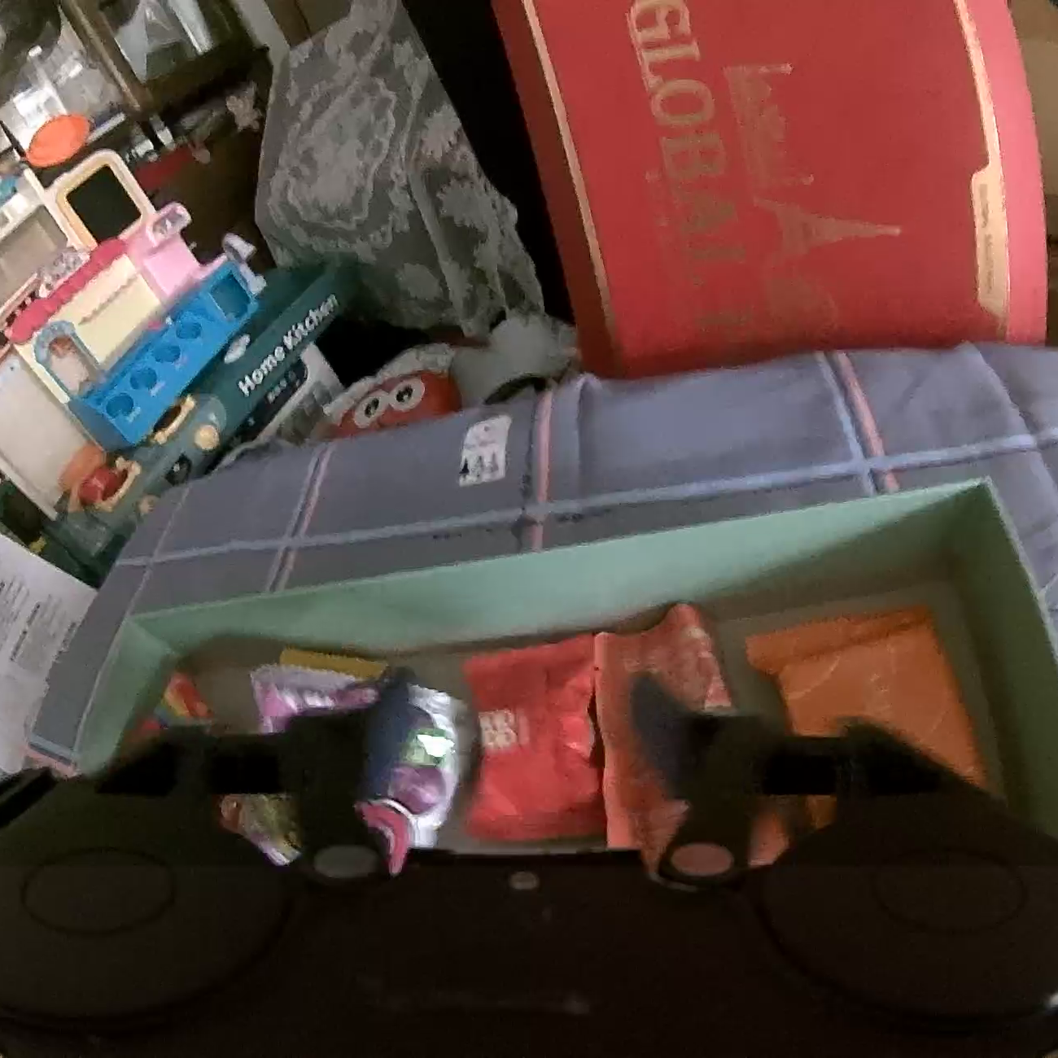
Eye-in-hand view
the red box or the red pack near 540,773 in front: red pack
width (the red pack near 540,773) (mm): 39
